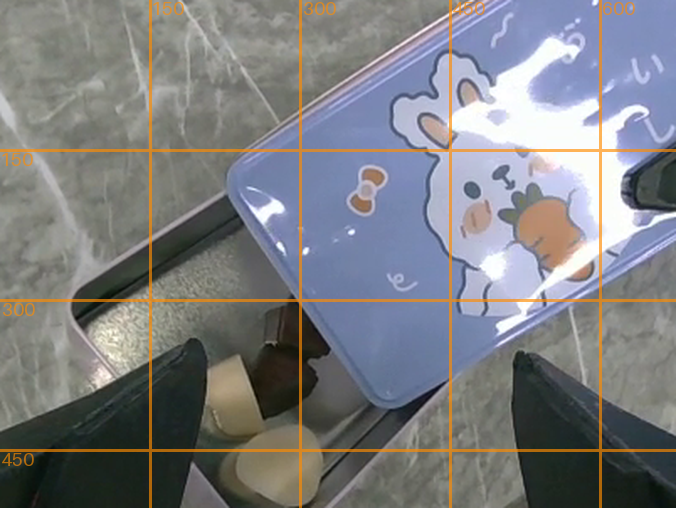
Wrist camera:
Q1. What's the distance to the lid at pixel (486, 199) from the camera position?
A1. about 249 millimeters

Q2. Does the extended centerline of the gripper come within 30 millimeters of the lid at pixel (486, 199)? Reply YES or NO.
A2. NO

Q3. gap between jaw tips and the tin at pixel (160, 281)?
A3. about 157 millimeters

